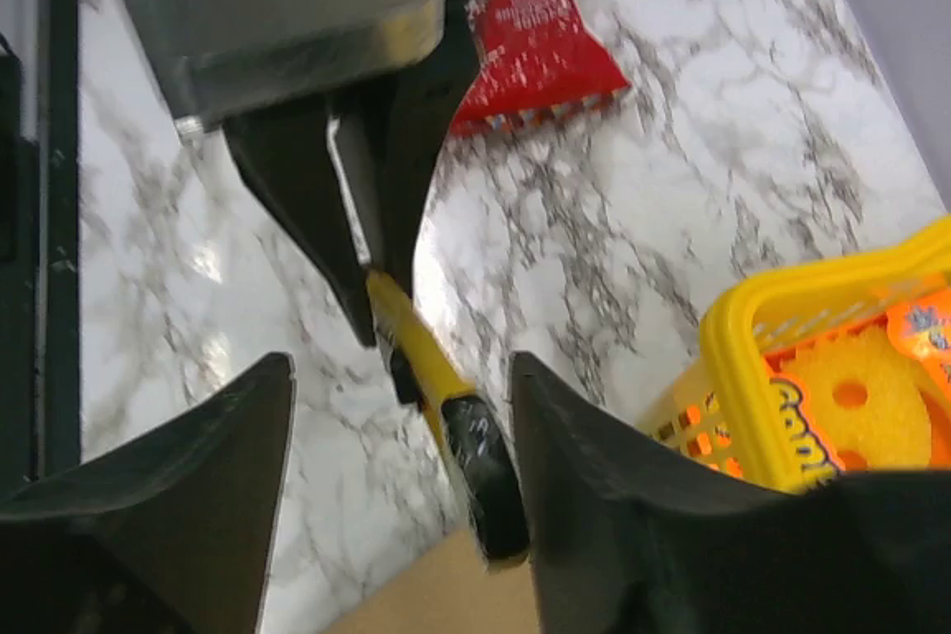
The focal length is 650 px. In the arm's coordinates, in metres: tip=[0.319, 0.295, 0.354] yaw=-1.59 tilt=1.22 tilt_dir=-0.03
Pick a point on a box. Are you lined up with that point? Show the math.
Box: pixel (449, 618)
Spot straight below the gripper: (401, 373)
Error right in the picture ≈ 0.025 m
Error up in the picture ≈ -0.091 m
Picture right, in the arm's axes = (cos(yaw), sin(yaw)) = (cos(-1.59), sin(-1.59)) = (-0.019, -1.000)
Picture up, in the arm's axes = (-sin(yaw), cos(yaw)) = (1.000, -0.019)
Move = error right * picture right + error up * picture up = 0.025 * (-0.019, -1.000) + (-0.091) * (1.000, -0.019) = (-0.091, -0.023) m
New position = tip + move = (0.319, 0.295) + (-0.091, -0.023) = (0.228, 0.272) m
Length of the move = sqrt((-0.091)^2 + (-0.023)^2) = 0.094 m
Lined up (within 0.02 m)? 0.094 >= 0.02, so no
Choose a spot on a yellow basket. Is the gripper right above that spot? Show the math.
Yellow basket: pixel (725, 415)
Spot straight below the gripper: (401, 373)
Error right in the picture ≈ 0.128 m
Error up in the picture ≈ 0.004 m
Picture right, in the arm's axes = (cos(yaw), sin(yaw)) = (cos(-1.59), sin(-1.59)) = (-0.019, -1.000)
Picture up, in the arm's axes = (-sin(yaw), cos(yaw)) = (1.000, -0.019)
Move = error right * picture right + error up * picture up = 0.128 * (-0.019, -1.000) + 0.004 * (1.000, -0.019) = (0.002, -0.128) m
New position = tip + move = (0.319, 0.295) + (0.002, -0.128) = (0.321, 0.167) m
Length of the move = sqrt(0.002^2 + (-0.128)^2) = 0.128 m
Lined up (within 0.02 m)? 0.128 >= 0.02, so no
